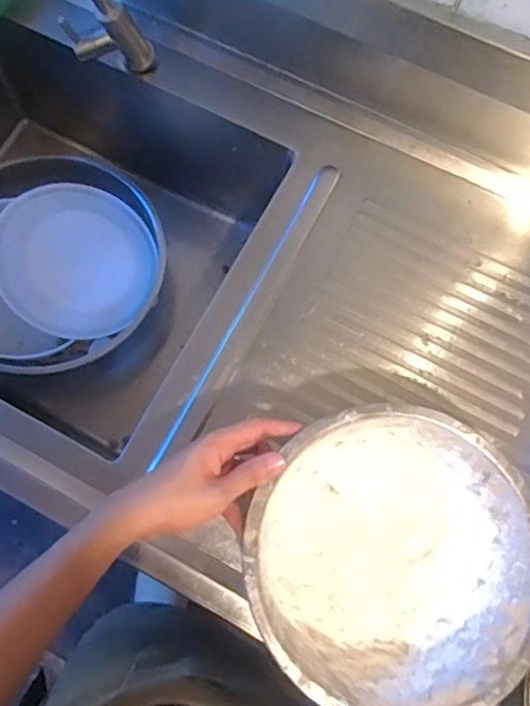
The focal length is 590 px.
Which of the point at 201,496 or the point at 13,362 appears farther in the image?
the point at 13,362

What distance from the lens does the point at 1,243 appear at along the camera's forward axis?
28.44 inches

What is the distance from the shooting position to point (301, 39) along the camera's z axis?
76.5cm

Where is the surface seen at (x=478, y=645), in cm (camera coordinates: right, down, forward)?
(17.3, 23.7, 50.0)

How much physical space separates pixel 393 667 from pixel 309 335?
12.11 inches

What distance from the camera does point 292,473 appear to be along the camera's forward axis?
0.554 m

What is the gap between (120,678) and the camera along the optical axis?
1.710 ft

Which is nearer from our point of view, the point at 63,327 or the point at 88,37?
the point at 88,37

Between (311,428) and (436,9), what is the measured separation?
434 millimetres

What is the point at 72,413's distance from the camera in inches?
34.22

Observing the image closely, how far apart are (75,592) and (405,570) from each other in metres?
0.297

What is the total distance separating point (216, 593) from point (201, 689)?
0.275 feet

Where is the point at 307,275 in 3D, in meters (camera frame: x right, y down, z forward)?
(0.046, -0.084, 0.641)

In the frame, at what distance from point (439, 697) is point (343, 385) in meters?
0.275

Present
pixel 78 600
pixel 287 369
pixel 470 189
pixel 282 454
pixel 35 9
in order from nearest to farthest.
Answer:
pixel 78 600, pixel 282 454, pixel 287 369, pixel 470 189, pixel 35 9

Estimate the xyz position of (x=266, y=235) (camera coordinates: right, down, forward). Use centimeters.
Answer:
(0.2, -13.1, 65.2)

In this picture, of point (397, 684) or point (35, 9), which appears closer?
point (397, 684)

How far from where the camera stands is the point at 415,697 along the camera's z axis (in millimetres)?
477

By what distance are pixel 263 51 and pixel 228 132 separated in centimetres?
12.3

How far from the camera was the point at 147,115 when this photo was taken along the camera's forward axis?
0.894 m

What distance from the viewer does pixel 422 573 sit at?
1.821 feet

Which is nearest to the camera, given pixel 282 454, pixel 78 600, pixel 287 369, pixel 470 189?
pixel 78 600

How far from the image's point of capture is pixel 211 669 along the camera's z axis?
53.2cm
